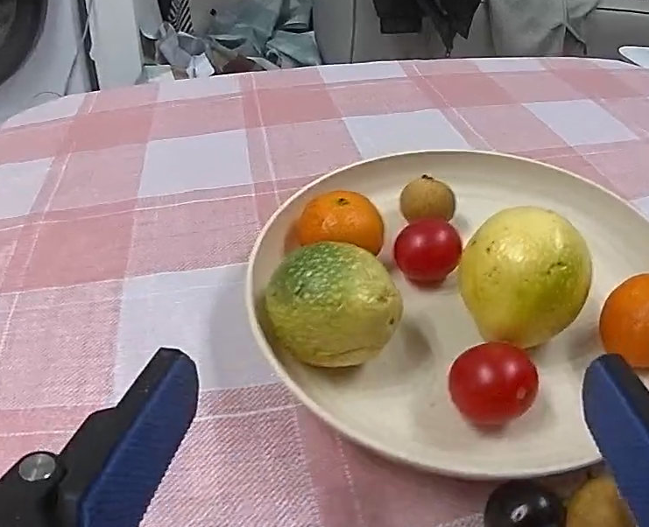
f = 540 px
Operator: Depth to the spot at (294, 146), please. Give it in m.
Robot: 0.359 meters.
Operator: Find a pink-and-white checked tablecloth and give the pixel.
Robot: (71, 220)
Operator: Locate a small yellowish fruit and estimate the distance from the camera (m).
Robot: (596, 523), 0.136 meters
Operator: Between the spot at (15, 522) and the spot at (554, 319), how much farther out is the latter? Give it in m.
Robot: 0.129 meters.
